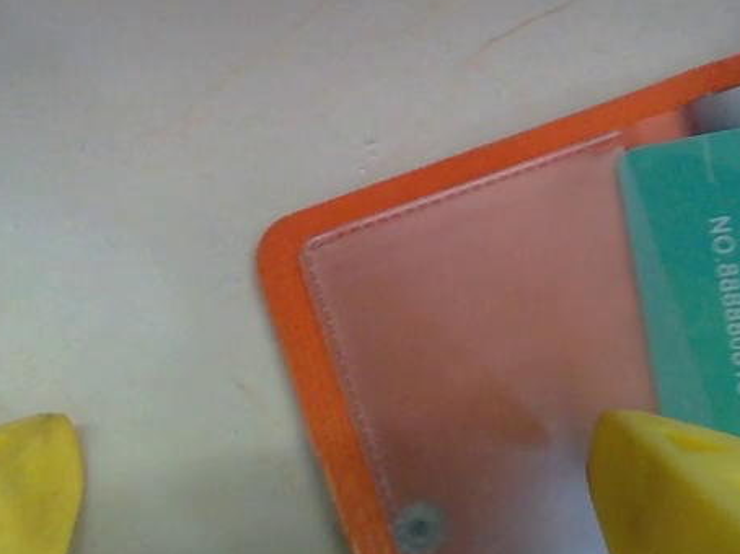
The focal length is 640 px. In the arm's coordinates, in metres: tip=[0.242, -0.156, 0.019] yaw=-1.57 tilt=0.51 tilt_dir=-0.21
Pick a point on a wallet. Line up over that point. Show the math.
Wallet: pixel (455, 307)
Going straight down, the gripper lands at: (331, 437)
Offset right in the picture ≈ 0.019 m
Offset up in the picture ≈ 0.019 m
Picture right, in the arm's axes = (cos(yaw), sin(yaw)) = (cos(-1.57), sin(-1.57)) = (0.001, -1.000)
Picture up, in the arm's axes = (-sin(yaw), cos(yaw)) = (1.000, 0.001)
Move = offset right × picture right + offset up × picture up = 0.019 × (0.001, -1.000) + 0.019 × (1.000, 0.001) = (0.019, -0.019) m
Target = tip + move = (0.242, -0.156) + (0.019, -0.019) = (0.261, -0.175) m
Distance to move = √(0.019² + (-0.019)²) = 0.027 m
Lined up already (within 0.02 m)? 0.027 ≥ 0.02, so no
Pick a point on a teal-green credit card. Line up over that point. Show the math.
Teal-green credit card: pixel (737, 209)
Going straight down, the gripper lands at: (331, 437)
Offset right in the picture ≈ 0.060 m
Offset up in the picture ≈ 0.033 m
Picture right, in the arm's axes = (cos(yaw), sin(yaw)) = (cos(-1.57), sin(-1.57)) = (0.001, -1.000)
Picture up, in the arm's axes = (-sin(yaw), cos(yaw)) = (1.000, 0.001)
Move = offset right × picture right + offset up × picture up = 0.060 × (0.001, -1.000) + 0.033 × (1.000, 0.001) = (0.033, -0.060) m
Target = tip + move = (0.242, -0.156) + (0.033, -0.060) = (0.275, -0.216) m
Distance to move = √(0.033² + (-0.060)²) = 0.068 m
Lined up already (within 0.02 m)? 0.068 ≥ 0.02, so no
